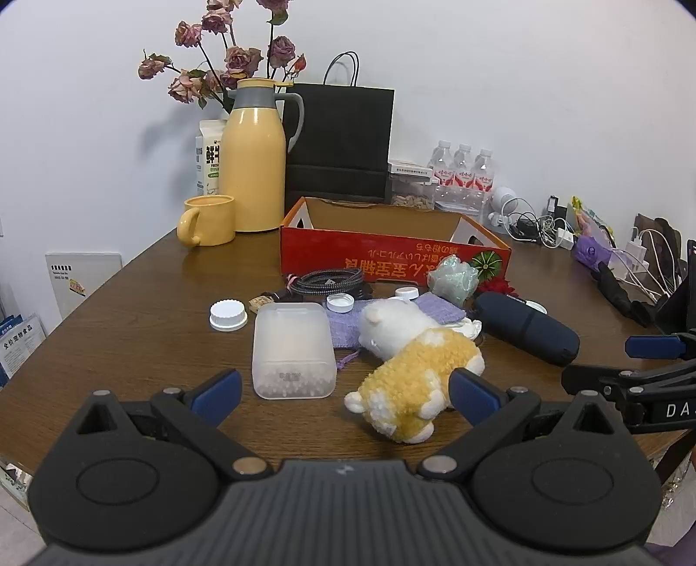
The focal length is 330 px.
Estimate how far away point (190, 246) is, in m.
0.508
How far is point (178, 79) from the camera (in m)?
0.495
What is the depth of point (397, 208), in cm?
62.2
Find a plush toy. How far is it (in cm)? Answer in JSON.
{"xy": [404, 394], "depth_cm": 19.1}
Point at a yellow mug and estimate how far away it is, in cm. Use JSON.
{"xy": [206, 223], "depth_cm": 51.9}
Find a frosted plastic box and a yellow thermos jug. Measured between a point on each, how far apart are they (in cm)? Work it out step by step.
Frosted plastic box: pixel (293, 362), depth ≈ 23.3 cm
Yellow thermos jug: pixel (252, 146), depth ≈ 54.9 cm
Gap in the image plane ≈ 35.1 cm
Depth gap = 54.9 − 23.3 = 31.6 cm
Total distance = √(gap in the image plane² + depth gap²) = √(35.1² + 31.6²) = 47.2 cm
